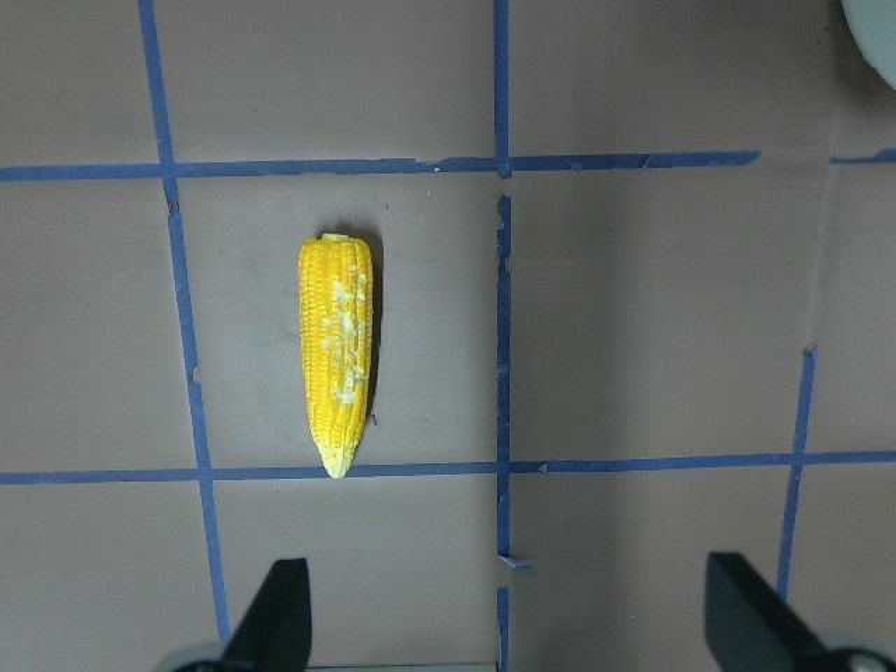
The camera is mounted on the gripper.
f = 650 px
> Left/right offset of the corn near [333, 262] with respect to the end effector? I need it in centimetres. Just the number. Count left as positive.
9.3
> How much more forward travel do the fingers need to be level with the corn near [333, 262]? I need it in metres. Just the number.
0.282
